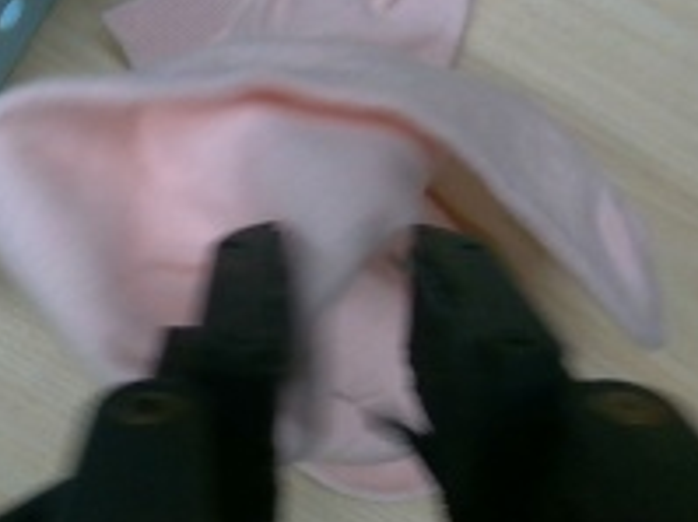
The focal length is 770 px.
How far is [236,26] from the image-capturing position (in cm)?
19.8

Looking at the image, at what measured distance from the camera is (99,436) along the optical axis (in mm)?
66

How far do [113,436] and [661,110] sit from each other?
18.3 centimetres

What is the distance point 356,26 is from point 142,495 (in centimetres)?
16.3

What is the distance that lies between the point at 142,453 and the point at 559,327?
0.534 ft

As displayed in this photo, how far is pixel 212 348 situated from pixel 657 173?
0.167m

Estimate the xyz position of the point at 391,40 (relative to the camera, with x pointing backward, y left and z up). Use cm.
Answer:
(-20.0, -1.1, 5.8)

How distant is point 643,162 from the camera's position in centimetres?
20.9

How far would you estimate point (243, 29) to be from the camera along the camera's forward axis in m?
0.198

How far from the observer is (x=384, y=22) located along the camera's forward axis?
0.200 meters

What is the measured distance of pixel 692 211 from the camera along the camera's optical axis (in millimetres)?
211

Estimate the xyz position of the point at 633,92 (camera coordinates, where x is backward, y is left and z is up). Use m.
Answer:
(-0.207, -0.074, 0.044)

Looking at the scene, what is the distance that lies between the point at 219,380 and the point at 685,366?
17.4 cm

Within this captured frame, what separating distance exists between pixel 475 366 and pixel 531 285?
5.34 inches

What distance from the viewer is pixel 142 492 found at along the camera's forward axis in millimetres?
59

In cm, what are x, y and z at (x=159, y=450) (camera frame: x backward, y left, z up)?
(-6.4, 1.6, -1.6)

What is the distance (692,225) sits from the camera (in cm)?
21.1

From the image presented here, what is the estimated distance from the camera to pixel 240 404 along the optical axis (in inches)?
2.96
